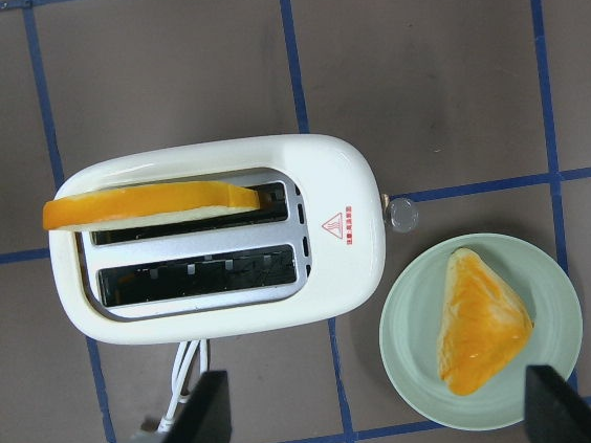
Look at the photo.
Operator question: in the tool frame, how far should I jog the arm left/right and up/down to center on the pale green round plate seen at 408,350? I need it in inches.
right: 2 in, down: 5 in
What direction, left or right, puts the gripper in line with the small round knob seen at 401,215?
right
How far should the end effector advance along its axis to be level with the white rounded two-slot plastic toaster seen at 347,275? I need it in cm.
16 cm
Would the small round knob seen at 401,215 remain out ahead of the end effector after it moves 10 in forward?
no
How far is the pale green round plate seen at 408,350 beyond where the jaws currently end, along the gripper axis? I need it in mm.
320 mm
